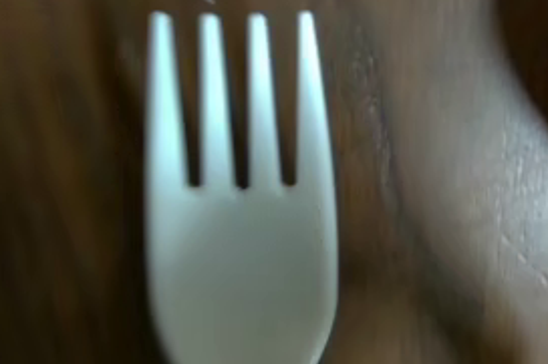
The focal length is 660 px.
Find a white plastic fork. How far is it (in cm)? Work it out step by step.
Position in the image: (242, 254)
Edges: (149, 302), (334, 300)
Span in the image = √((334 − 149)² + (302 − 300)²) = 185 px
Physical span ≈ 2.6 cm
Depth = focal length × physical span / span in the image = 660 × 2.6 / 185 = 9.3 cm
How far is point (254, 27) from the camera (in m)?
0.081
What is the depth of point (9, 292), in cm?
9.4
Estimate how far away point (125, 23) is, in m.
0.082
